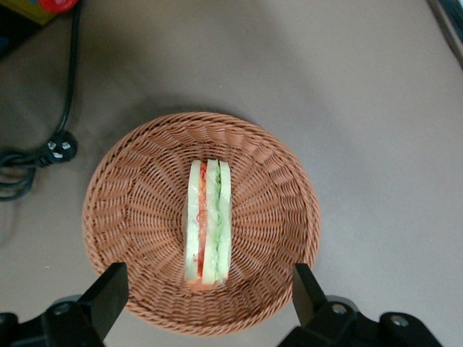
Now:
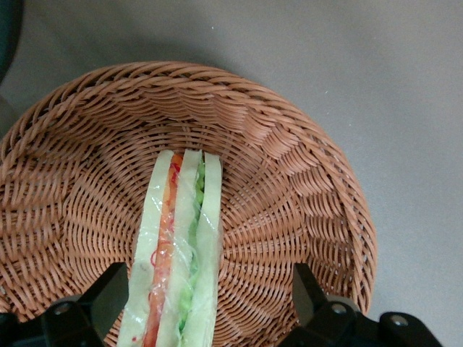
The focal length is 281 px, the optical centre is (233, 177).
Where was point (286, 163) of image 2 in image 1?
[267, 165]
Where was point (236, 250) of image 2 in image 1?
[239, 220]
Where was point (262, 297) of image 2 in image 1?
[256, 250]
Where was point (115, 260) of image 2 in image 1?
[161, 232]
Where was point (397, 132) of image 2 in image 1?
[333, 144]
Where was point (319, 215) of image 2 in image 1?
[288, 195]
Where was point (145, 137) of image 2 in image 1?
[181, 153]
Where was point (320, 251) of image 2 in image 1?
[290, 218]
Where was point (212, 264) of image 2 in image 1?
[228, 220]
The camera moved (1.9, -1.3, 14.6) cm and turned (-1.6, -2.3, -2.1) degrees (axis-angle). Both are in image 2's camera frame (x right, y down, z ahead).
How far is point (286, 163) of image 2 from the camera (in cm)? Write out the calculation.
Match in image 1: (267, 165)
Lens distortion: small
Corrected for the turn = (267, 165) rotated by (1.6, 2.3, 2.1) degrees = (279, 159)
Disparity in x = 279 - 286 = -7 px, too small to triangulate
Estimated depth ≈ 21.6 cm
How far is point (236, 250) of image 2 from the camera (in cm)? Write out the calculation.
Match in image 1: (239, 220)
Lens distortion: small
Corrected for the turn = (239, 220) rotated by (1.6, 2.3, 2.1) degrees = (249, 212)
Disparity in y = 212 - 250 = -38 px
Pixels from centre = 212 - 177 = 35 px
Depth = (focal length × move down - pixels from centre × move ahead) / disparity = (281 × (-1.3) - 35 × 14.6) / (-38) = (-365.3 - 511) / (-38) = -876.3 / (-38) = 23.1 cm
